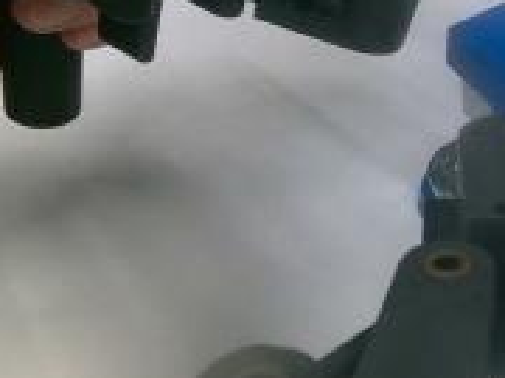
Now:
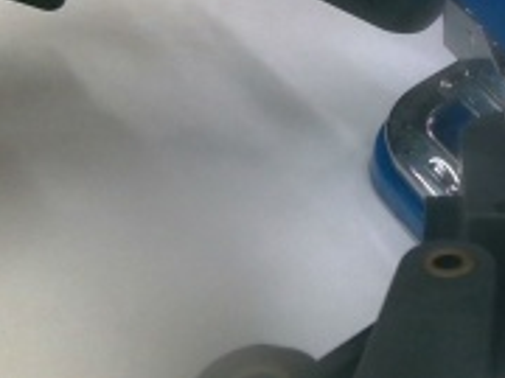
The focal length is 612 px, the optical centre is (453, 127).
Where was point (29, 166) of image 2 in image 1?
[186, 216]
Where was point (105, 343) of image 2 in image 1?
[246, 316]
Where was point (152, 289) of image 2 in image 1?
[275, 284]
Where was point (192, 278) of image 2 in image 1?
[300, 276]
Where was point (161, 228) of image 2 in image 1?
[278, 247]
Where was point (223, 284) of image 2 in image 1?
[321, 278]
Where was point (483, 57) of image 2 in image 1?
[489, 118]
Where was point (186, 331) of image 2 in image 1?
[299, 306]
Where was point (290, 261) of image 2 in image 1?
[366, 262]
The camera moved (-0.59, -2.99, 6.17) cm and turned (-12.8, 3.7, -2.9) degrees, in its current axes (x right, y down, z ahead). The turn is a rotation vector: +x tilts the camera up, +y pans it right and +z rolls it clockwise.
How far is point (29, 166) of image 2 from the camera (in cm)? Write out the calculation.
In image 1: (186, 216)
Lens distortion: small
Without the rotation = (186, 216) rotated by (12.8, -3.7, 2.9) degrees = (138, 64)
Disparity in x = 138 - 29 = 109 px
Pixels from centre = 138 - 453 = -315 px
Depth = (focal length · move right - pixels from centre · move ahead) / disparity = (612 · (-0.59) - (-315) · 6.17) / 109 = (-361.08 - (-1943.55)) / 109 = 1582.47 / 109 = 14.5 cm
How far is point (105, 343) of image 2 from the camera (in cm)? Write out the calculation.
In image 1: (246, 316)
Lens distortion: small
Without the rotation = (246, 316) rotated by (12.8, -3.7, 2.9) degrees = (204, 165)
Disparity in y = 165 - 343 = -178 px
Pixels from centre = 165 - 127 = 38 px
Depth = (focal length · move down - pixels from centre · move ahead) / disparity = (612 · (-2.99) - 38 · 6.17) / (-178) = (-1829.88 - 234.46) / (-178) = -2064.34 / (-178) = 11.6 cm
